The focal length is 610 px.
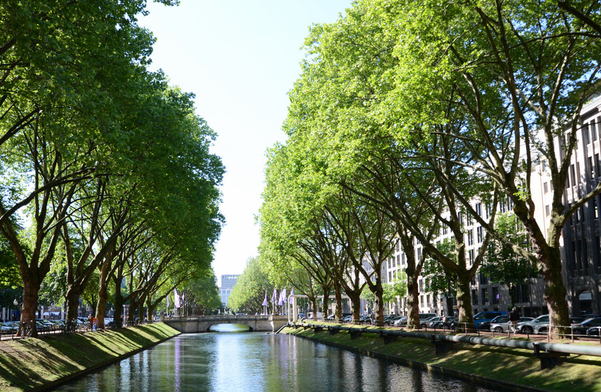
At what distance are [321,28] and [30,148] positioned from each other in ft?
58.2

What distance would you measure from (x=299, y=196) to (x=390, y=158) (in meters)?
7.05

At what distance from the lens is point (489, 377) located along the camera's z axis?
2656 cm

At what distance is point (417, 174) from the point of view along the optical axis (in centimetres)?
4076

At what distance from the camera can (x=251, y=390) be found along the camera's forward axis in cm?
2508

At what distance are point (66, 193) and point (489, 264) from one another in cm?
3529

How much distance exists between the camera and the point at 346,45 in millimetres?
31835

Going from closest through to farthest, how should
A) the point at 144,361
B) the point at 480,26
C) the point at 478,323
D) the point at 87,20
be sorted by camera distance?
the point at 87,20 → the point at 480,26 → the point at 144,361 → the point at 478,323

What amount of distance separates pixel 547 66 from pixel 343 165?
955cm

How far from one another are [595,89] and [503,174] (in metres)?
5.45

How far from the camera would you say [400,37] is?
22762mm

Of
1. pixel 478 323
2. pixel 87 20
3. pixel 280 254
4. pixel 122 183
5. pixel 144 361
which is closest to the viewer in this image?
pixel 87 20

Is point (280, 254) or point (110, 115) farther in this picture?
point (280, 254)

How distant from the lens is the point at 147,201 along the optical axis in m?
34.7

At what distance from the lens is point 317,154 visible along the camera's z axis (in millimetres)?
32345

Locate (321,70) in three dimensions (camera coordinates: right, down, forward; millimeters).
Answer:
(1097, -7229, 36933)

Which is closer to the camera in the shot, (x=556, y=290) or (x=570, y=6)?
(x=570, y=6)

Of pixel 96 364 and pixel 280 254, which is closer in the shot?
pixel 96 364

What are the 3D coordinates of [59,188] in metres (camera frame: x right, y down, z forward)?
(-14.05, -0.44, 34.70)

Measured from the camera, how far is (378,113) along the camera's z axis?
84.6ft

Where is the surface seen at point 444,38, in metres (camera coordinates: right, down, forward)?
(4.71, -5.18, 21.63)

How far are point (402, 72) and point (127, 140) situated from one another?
35.2 ft

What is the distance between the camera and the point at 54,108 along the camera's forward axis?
1988 centimetres
